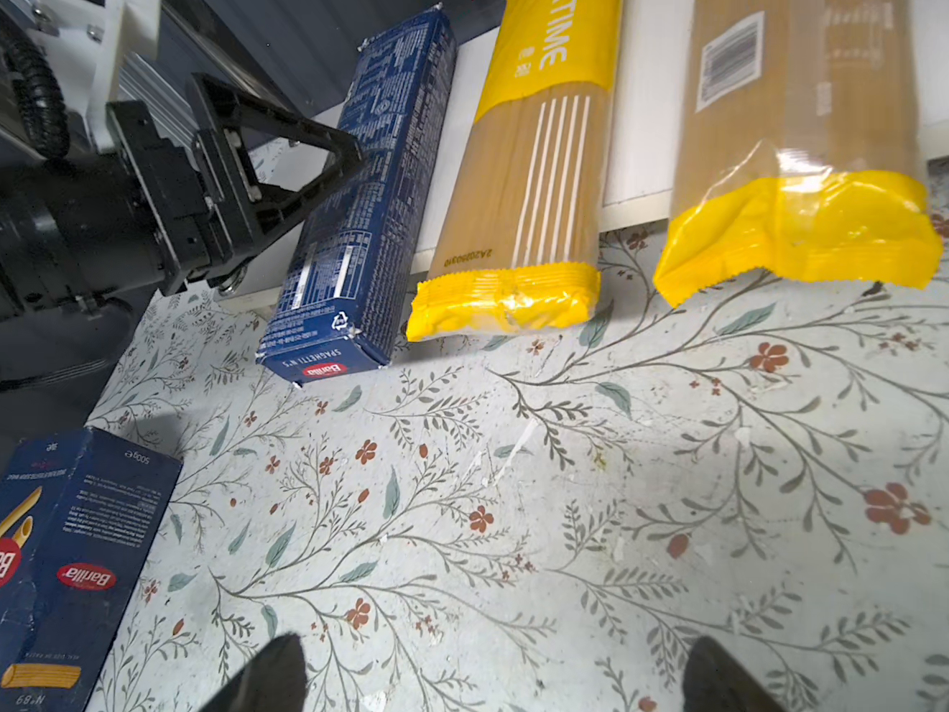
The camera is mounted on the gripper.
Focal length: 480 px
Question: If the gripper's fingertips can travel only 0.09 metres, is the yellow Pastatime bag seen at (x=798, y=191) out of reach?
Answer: Yes

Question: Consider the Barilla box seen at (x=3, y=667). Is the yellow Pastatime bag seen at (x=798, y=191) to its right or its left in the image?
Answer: Right

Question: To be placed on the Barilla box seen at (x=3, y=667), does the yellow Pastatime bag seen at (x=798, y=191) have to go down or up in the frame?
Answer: Down

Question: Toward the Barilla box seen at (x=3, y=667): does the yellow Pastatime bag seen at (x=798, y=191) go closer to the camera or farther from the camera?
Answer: Farther

